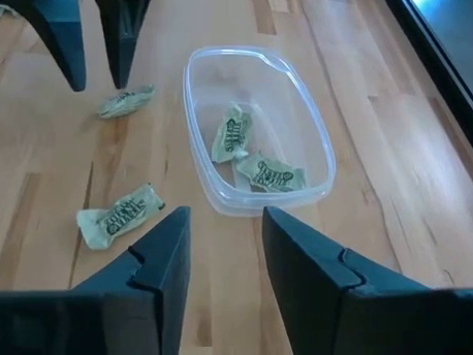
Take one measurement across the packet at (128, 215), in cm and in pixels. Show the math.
Actual size ≈ 5.6 cm
Edges: (81, 234), (162, 202)
Size in pixels = √((162 - 81)² + (234 - 202)²) = 87 px
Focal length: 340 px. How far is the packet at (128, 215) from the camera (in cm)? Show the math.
Depth = focal length × actual size / size in pixels = 340 × 5.6 / 87 = 21.9 cm
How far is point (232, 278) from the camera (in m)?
0.22
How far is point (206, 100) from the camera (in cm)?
30.8
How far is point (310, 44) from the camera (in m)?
0.39
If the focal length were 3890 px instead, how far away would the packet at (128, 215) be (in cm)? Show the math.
Depth = focal length × actual size / size in pixels = 3890 × 5.6 / 87 = 250.4 cm
